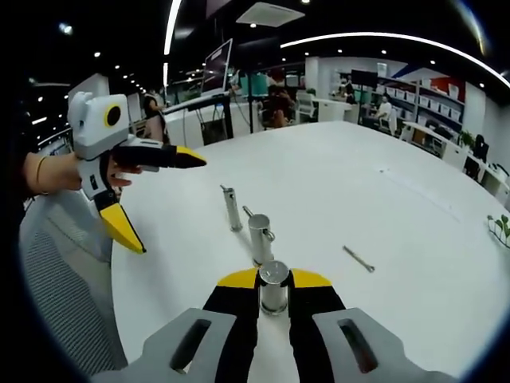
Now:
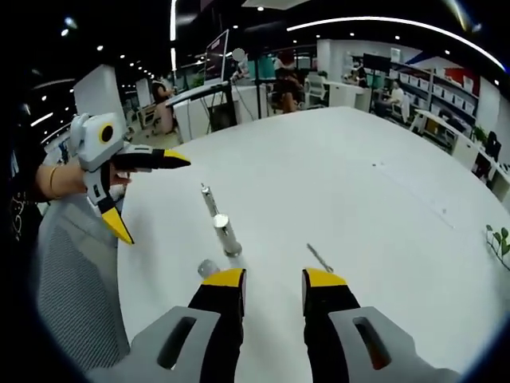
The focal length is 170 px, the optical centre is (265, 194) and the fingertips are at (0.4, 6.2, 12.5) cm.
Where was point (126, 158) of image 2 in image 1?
[129, 152]
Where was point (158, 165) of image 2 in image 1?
[168, 163]
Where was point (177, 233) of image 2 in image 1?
[187, 242]
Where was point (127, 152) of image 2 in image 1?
[132, 144]
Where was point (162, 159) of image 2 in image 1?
[173, 157]
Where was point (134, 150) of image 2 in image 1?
[140, 143]
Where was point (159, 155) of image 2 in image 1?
[171, 152]
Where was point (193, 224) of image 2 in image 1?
[206, 233]
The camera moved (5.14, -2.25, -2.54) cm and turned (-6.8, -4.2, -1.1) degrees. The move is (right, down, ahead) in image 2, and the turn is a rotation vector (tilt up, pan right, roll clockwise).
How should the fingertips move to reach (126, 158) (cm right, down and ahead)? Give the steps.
Same point in image 1: (129, 152)
Lens distortion: significant, but it mostly cancels in the depth
Corrected for the turn = (129, 152) rotated by (6.8, 4.2, 1.1) degrees = (145, 130)
Shift in y = 130 − 158 = -28 px
Pixels from centre = 130 − 194 = -64 px
Depth = (focal length × move down − pixels from centre × move ahead) ÷ shift = (170 × (-2.25) − (-64) × (-2.54)) ÷ (-28) = (-382.5 − 162.56) ÷ (-28) = -545.06 ÷ (-28) = 19.5 cm
Right of the camera ≈ -21.9 cm
Down from the camera ≈ -5.7 cm
Offset = (right, down, depth) − fingertips = (-21.9, -5.7, 19.5) − (0.4, 6.2, 12.5) = (-22.3, -11.9, 7.0) cm
Between the fingers? no
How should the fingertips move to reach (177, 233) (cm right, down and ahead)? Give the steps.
Same point in image 1: (187, 242)
Lens distortion: too large to triangulate
Depth by eye ≈ 24.4 cm
Right of the camera ≈ -14.3 cm
Down from the camera ≈ 6.3 cm
Offset = (right, down, depth) − fingertips = (-14.3, 6.3, 24.4) − (0.4, 6.2, 12.5) = (-14.7, 0.1, 11.9) cm
Between the fingers? no
